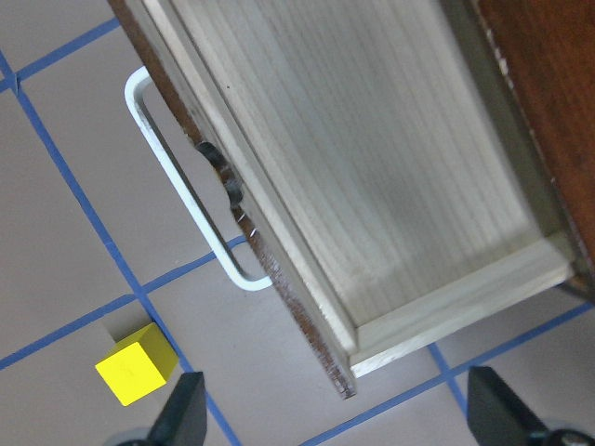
Work out how far the drawer seen at (373,187) is from the camera's viewpoint. [m] A rough figure will do.
Answer:
0.31 metres
Would you say the point at (36,36) lies more than 0.3 metres from where the camera is?
Answer:
yep
How far is it from the point at (36,36) over to the drawer seen at (373,187)? [m] A rough figure will do.
Answer:
0.35 metres
